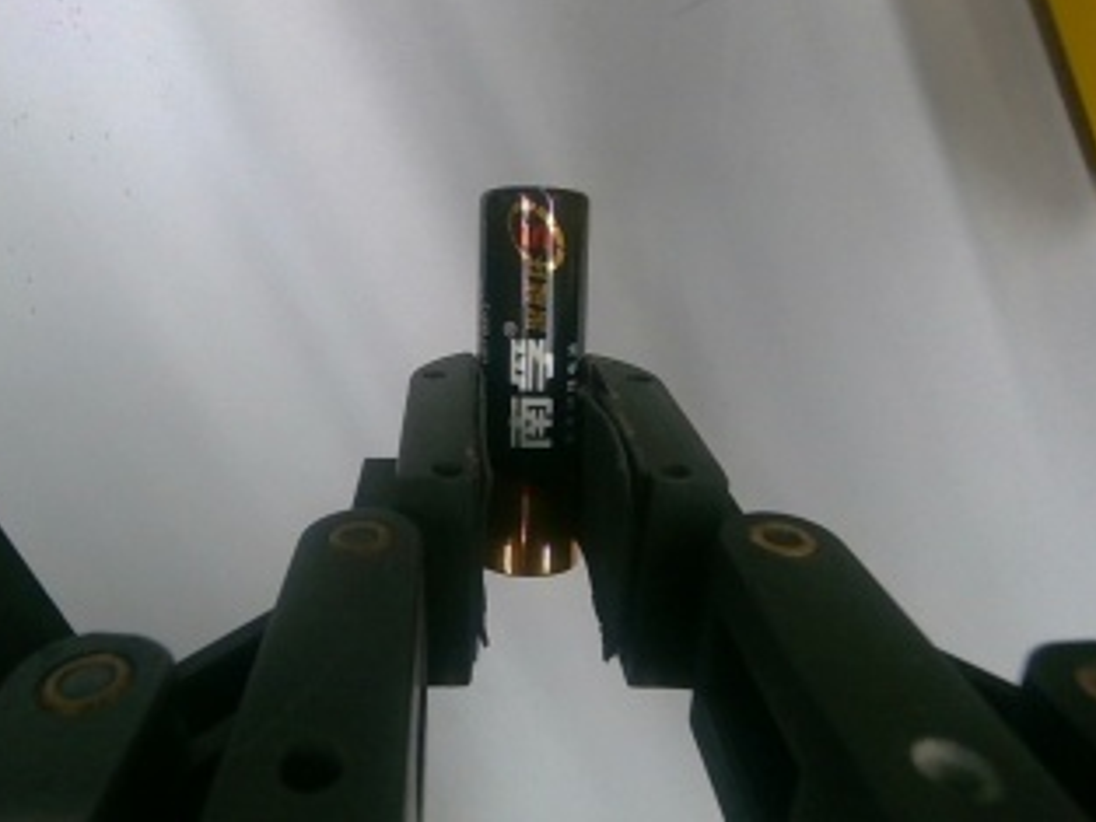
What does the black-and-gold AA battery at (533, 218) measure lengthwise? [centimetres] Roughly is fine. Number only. 5
